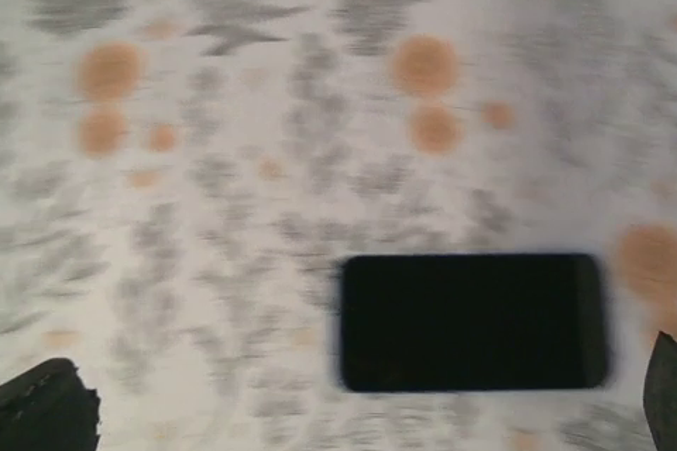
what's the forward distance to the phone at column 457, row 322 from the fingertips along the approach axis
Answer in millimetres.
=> 184
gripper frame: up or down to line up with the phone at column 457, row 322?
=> down
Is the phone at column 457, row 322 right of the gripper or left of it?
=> right
